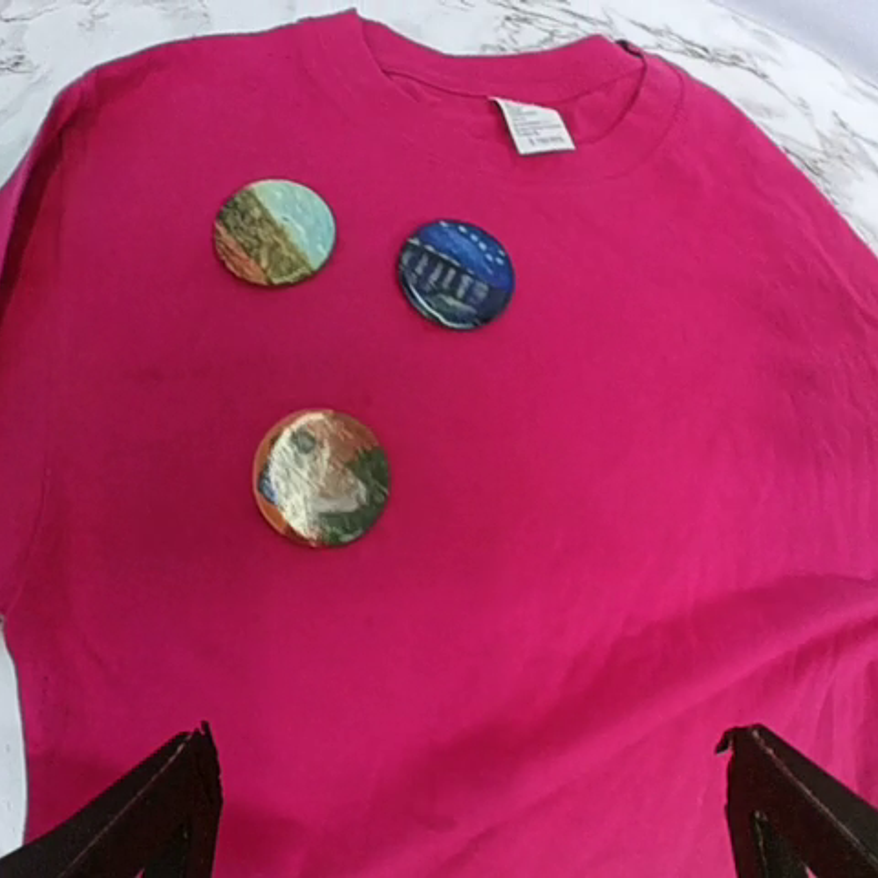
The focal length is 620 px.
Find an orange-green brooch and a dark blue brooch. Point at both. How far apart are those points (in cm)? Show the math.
Orange-green brooch: at (321, 476), depth ≈ 19.0 cm
Dark blue brooch: at (454, 273), depth ≈ 21.6 cm
Difference in the image plane ≈ 8.3 cm
Depth difference = 21.6 − 19.0 = 2.6 cm
Straight-line distance = √(difference in the image plane² + depth difference²) = √(8.3² + 2.6²) = 8.7 cm
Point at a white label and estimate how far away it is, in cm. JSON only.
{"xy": [531, 125], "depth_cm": 23.4}
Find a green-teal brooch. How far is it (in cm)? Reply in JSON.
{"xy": [273, 231], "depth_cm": 20.2}
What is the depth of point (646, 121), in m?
0.25
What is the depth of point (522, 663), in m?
0.20
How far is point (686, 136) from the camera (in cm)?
25.7
